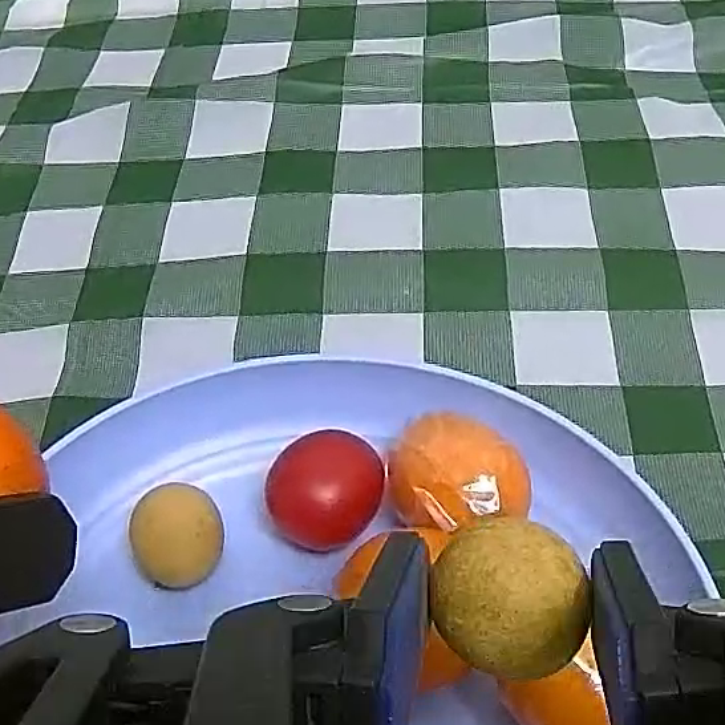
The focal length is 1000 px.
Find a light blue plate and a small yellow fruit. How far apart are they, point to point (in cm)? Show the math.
Light blue plate: pixel (214, 430), depth ≈ 27.5 cm
Small yellow fruit: pixel (509, 586), depth ≈ 13.4 cm
Difference in the image plane ≈ 8.5 cm
Depth difference = 27.5 - 13.4 = 14.1 cm
Straight-line distance = √(difference in the image plane² + depth difference²) = √(8.5² + 14.1²) = 16.5 cm
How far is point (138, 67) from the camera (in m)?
0.42
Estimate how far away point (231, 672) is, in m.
0.08
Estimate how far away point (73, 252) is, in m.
0.34
